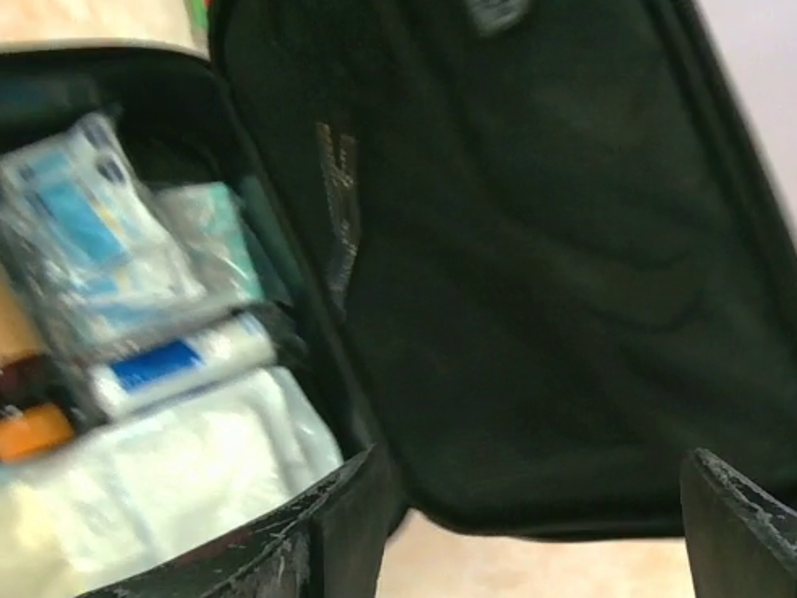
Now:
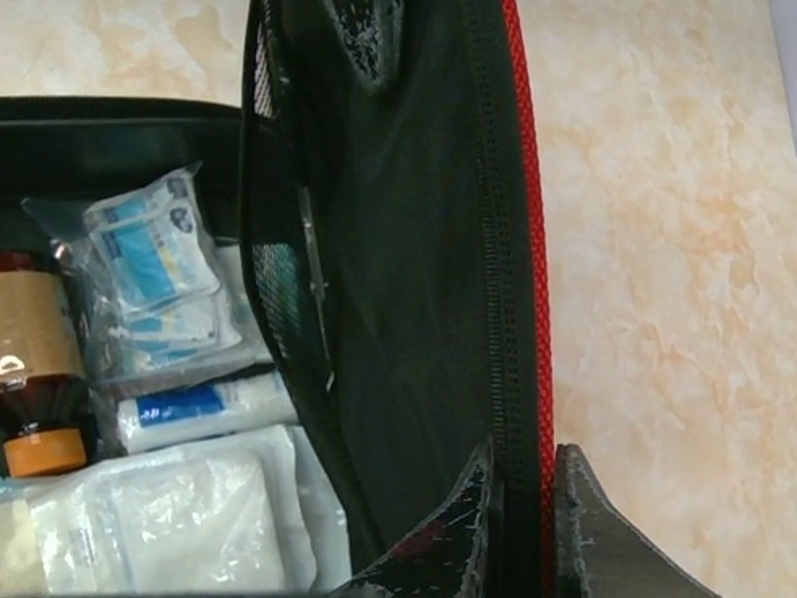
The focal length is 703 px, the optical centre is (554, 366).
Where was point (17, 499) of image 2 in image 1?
[14, 483]
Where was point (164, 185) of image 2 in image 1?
[80, 134]
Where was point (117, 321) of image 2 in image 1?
[68, 287]
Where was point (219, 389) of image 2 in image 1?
[191, 342]
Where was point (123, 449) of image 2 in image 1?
[107, 416]
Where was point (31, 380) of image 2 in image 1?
[3, 363]
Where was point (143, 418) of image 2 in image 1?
[123, 383]
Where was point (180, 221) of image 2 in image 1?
[109, 172]
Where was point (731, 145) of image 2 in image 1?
hidden
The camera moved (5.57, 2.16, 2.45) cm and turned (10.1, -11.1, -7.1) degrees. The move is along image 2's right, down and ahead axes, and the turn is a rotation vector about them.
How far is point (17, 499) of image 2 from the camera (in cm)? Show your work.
In image 1: (14, 483)
Lens distortion: too large to triangulate
Estimated depth: about 30.4 cm
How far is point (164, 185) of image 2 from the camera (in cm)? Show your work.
In image 1: (80, 134)
Lens distortion: small
With the camera's turn undone = (80, 134) rotated by (-10.1, 11.1, 7.1) degrees = (292, 240)
Shift in x = 292 - 164 = 128 px
Pixels from centre = 292 - 554 = -262 px
Depth = (focal length * move right - pixels from centre * move ahead) / shift = (703 * 5.57 - (-262) * 2.45) / 128 = (3915.71 - (-641.9)) / 128 = 4557.61 / 128 = 35.6 cm
